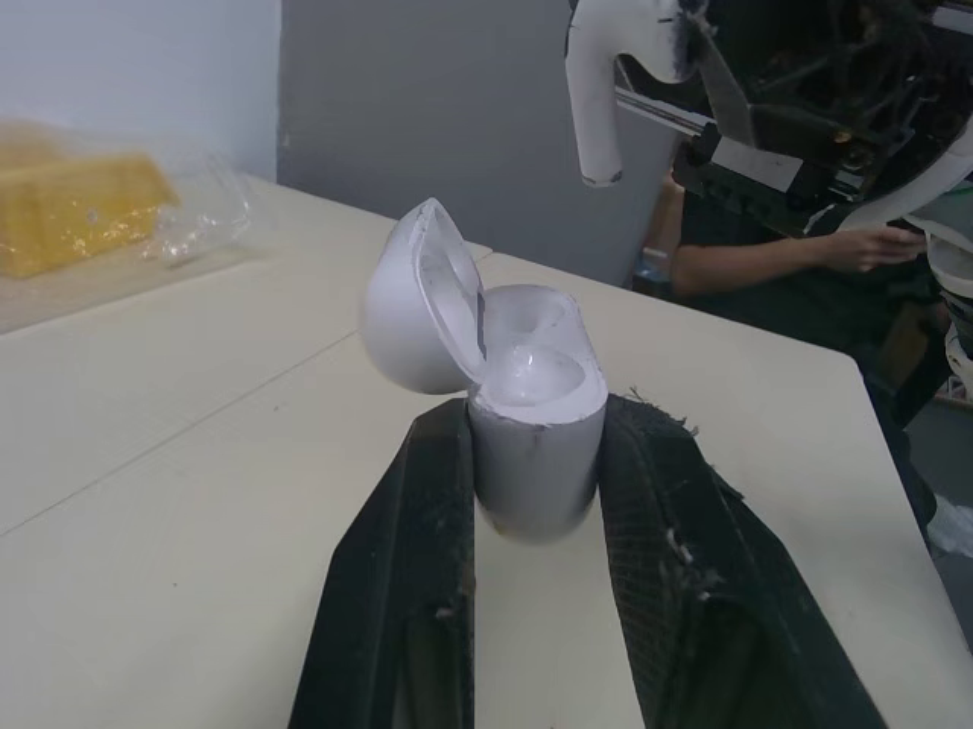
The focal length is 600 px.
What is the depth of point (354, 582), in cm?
6.2
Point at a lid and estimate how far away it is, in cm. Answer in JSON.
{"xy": [423, 299], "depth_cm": 8.4}
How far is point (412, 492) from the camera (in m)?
0.070
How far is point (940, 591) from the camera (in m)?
0.309
